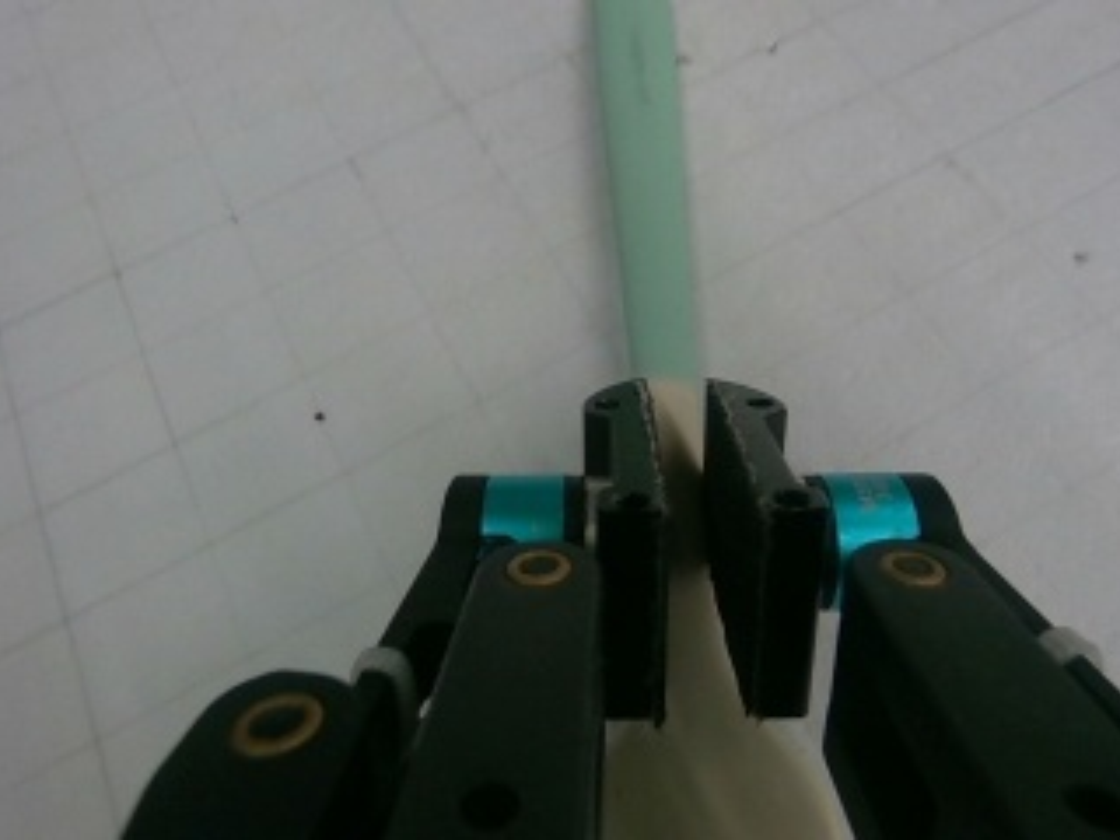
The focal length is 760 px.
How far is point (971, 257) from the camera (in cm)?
12.9
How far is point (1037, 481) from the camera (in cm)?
11.4
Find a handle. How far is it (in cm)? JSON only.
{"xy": [649, 173], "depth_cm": 13.9}
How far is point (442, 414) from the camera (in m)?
0.13
